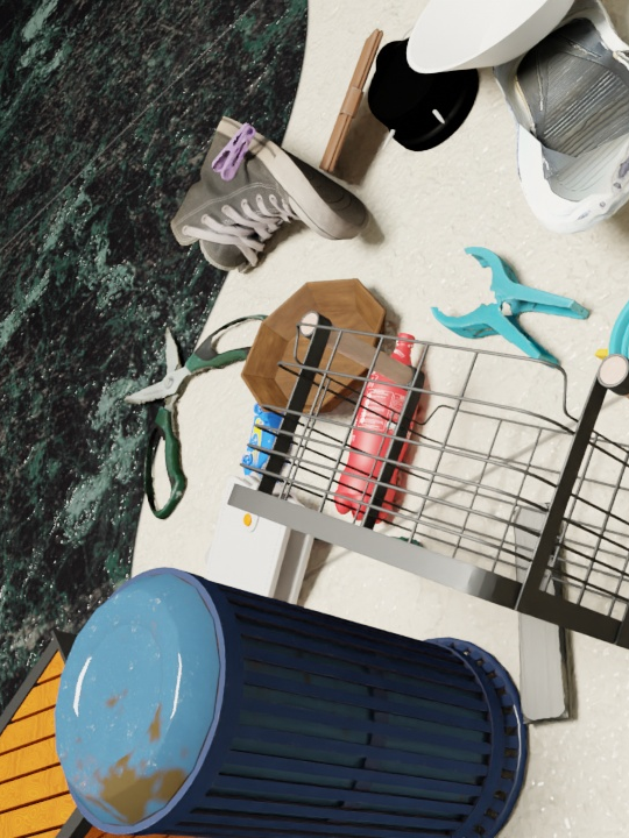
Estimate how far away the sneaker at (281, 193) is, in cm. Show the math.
Opposite edges: (214, 132), (364, 229)
Real span across the view ≈ 15.5 cm
Span in pixels = sqrt((364 - 214)^2 + (229 - 132)^2) = 179 px
Focal length ≈ 1070 px
Distance from the camera = focal length * real span / span in pixels = 1070 * 15.5 / 179 = 92.7 cm
